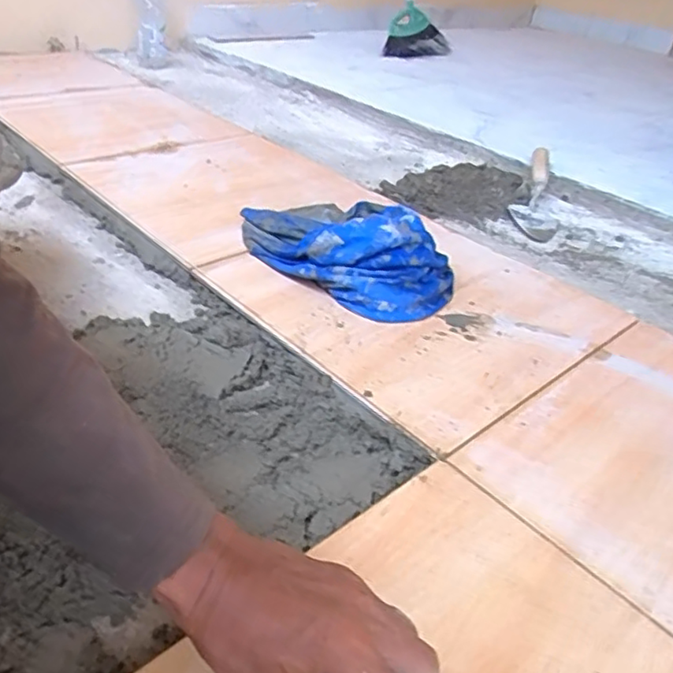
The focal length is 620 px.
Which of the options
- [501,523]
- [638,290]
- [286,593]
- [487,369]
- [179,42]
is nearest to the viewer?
[286,593]

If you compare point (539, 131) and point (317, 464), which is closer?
point (317, 464)

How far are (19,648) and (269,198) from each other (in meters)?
0.717

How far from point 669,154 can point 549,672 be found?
128.0cm

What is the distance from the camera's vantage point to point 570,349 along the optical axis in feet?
2.330

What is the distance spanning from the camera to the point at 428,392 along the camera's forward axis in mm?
618

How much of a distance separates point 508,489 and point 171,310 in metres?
0.427

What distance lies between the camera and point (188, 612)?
319 millimetres

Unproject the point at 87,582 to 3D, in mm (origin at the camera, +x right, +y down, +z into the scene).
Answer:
(-175, 172, 438)

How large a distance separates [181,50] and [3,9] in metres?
0.516

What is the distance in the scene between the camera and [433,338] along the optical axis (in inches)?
27.45

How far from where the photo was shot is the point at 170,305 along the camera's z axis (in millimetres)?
744

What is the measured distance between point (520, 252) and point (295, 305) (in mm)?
442

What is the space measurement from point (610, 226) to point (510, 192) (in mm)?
181

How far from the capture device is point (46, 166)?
3.325 feet

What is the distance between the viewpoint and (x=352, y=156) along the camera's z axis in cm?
128.8

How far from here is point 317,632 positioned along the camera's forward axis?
0.304 m

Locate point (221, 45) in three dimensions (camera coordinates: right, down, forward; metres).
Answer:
(-0.370, -0.939, 1.935)

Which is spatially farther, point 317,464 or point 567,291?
point 567,291

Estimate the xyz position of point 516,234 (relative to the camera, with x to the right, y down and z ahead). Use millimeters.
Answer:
(298, -171, 1034)

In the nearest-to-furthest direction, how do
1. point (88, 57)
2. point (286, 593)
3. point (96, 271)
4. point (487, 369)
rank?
point (286, 593)
point (487, 369)
point (96, 271)
point (88, 57)

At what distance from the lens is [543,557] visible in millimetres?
474

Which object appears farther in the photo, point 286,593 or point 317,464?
point 317,464
